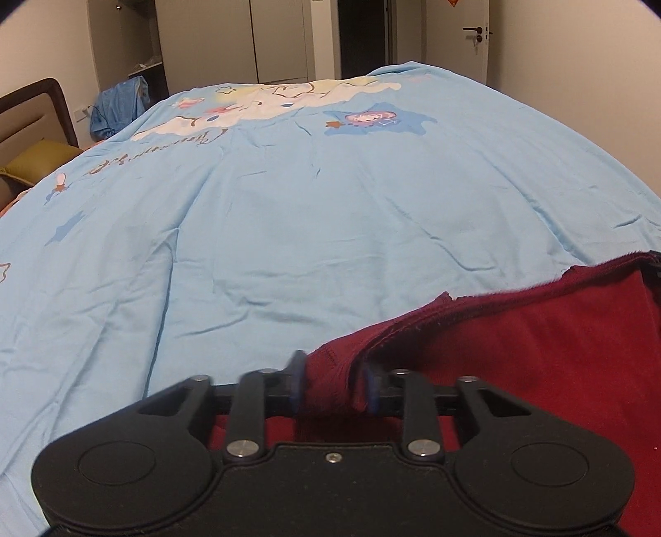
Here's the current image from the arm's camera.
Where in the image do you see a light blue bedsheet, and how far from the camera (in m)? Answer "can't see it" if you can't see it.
<289, 214>, 0.347m
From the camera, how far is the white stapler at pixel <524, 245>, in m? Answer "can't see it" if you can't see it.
can't see it
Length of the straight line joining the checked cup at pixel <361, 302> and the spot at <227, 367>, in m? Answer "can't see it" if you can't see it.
can't see it
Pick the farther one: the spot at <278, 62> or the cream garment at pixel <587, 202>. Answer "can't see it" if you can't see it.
can't see it
